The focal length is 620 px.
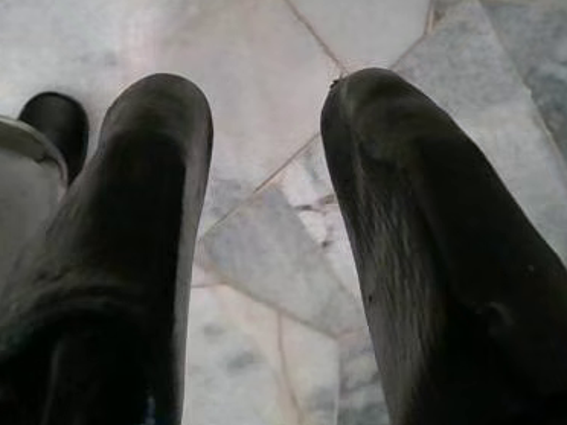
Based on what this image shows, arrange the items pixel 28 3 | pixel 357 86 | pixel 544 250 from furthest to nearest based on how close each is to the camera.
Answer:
pixel 28 3 → pixel 357 86 → pixel 544 250

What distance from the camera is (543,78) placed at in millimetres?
678

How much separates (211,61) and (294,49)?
85 millimetres

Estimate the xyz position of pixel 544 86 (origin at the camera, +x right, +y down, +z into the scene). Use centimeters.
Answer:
(28.5, -13.9, 68.1)

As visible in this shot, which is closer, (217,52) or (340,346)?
(217,52)

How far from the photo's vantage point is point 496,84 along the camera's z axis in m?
0.681

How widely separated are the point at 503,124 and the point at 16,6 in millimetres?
525

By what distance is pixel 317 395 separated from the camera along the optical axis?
73.4 cm

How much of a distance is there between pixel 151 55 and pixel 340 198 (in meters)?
0.532

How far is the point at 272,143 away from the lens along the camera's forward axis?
635mm

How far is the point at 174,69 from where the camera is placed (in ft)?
1.942

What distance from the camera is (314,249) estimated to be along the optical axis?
693mm

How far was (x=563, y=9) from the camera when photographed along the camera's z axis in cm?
65.4

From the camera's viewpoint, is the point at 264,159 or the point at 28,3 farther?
the point at 264,159

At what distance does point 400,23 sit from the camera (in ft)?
2.057

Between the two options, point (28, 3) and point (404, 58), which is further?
point (404, 58)

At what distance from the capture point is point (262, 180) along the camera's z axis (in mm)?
651

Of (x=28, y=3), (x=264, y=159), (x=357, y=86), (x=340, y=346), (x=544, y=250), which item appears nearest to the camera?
(x=544, y=250)

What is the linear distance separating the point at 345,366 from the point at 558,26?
441 mm

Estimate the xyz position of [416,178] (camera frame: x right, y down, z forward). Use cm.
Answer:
(1.4, -0.4, 6.8)

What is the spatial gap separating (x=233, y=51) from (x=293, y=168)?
0.460 feet

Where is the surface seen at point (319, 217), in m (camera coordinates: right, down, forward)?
(0.039, 0.004, 0.684)

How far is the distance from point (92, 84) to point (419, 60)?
0.341 metres
